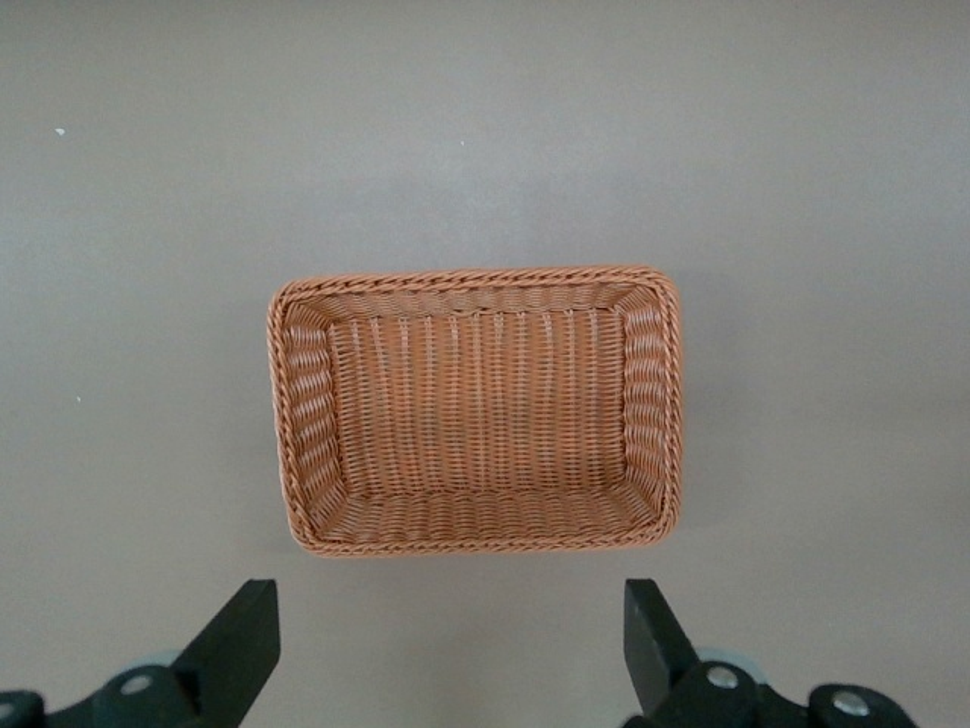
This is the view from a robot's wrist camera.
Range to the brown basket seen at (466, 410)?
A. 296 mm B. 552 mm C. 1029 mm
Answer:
B.
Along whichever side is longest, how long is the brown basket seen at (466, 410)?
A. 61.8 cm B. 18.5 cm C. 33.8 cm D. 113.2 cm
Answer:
C.
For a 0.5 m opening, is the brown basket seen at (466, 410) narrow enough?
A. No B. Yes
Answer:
B.
